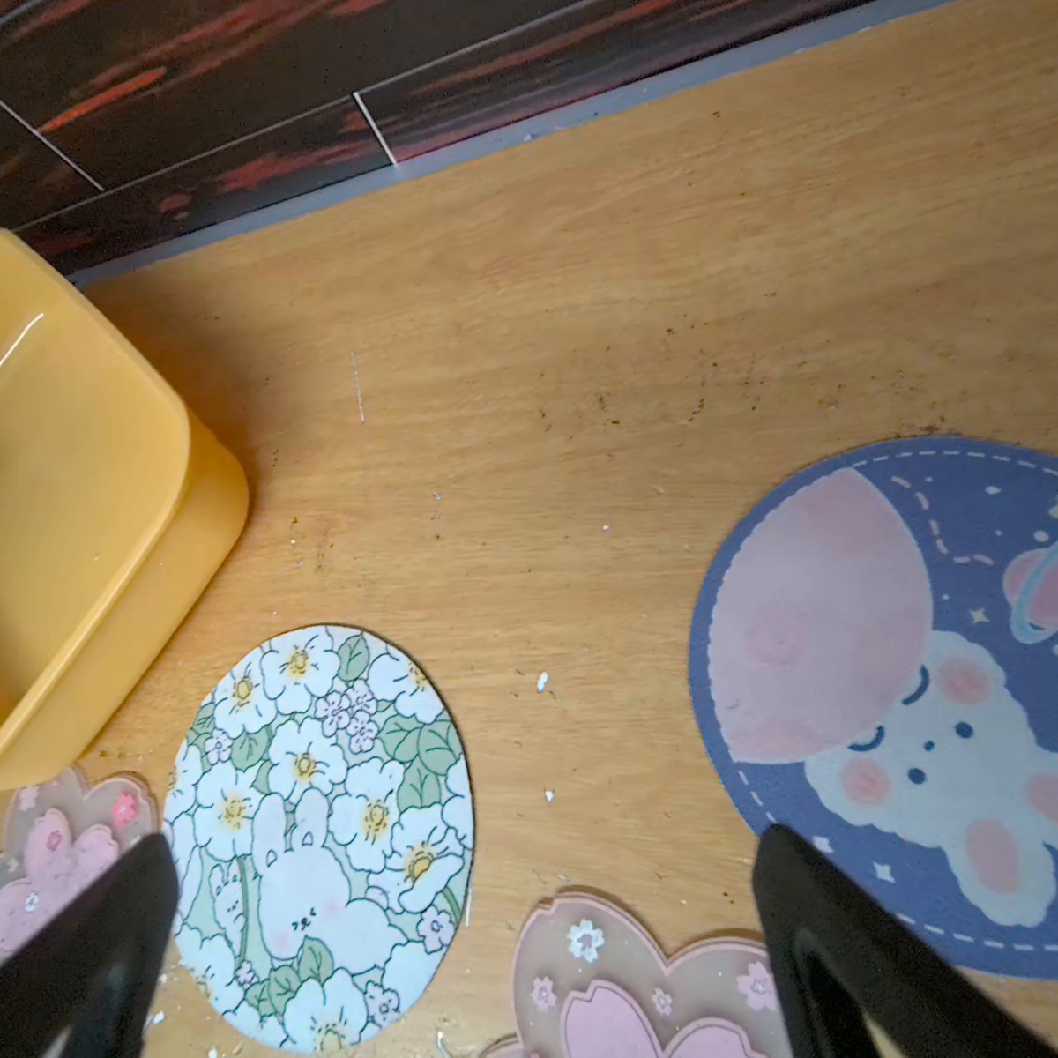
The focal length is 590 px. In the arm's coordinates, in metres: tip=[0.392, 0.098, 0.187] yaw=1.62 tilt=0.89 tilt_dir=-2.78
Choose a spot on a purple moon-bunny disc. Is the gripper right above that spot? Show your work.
Purple moon-bunny disc: pixel (987, 696)
Spot straight below the gripper: (598, 809)
Error right in the picture: about 0.141 m
Error up in the picture: about 0.038 m
Picture right, in the arm's axes = (cos(yaw), sin(yaw)) = (cos(1.62), sin(1.62)) = (-0.049, 0.999)
Picture up, in the arm's axes = (-sin(yaw), cos(yaw)) = (-0.999, -0.049)
Move = error right * picture right + error up * picture up = 0.141 * (-0.049, 0.999) + 0.038 * (-0.999, -0.049) = (-0.045, 0.139) m
New position = tip + move = (0.392, 0.098) + (-0.045, 0.139) = (0.347, 0.237) m
Distance to move = sqrt((-0.045)^2 + 0.139^2) = 0.146 m
Lined up (within 0.02 m)? 0.146 >= 0.02, so no
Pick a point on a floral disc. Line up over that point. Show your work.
Floral disc: pixel (318, 824)
Spot straight below the gripper: (598, 809)
Error right in the picture: about -0.136 m
Error up in the picture: about -0.009 m
Picture right, in the arm's axes = (cos(yaw), sin(yaw)) = (cos(1.62), sin(1.62)) = (-0.049, 0.999)
Picture up, in the arm's axes = (-sin(yaw), cos(yaw)) = (-0.999, -0.049)
Move = error right * picture right + error up * picture up = -0.136 * (-0.049, 0.999) + (-0.009) * (-0.999, -0.049) = (0.016, -0.135) m
New position = tip + move = (0.392, 0.098) + (0.016, -0.135) = (0.408, -0.037) m
Distance to move = sqrt(0.016^2 + (-0.135)^2) = 0.136 m
Lined up to begin with (within 0.02 m)? 0.136 >= 0.02, so no
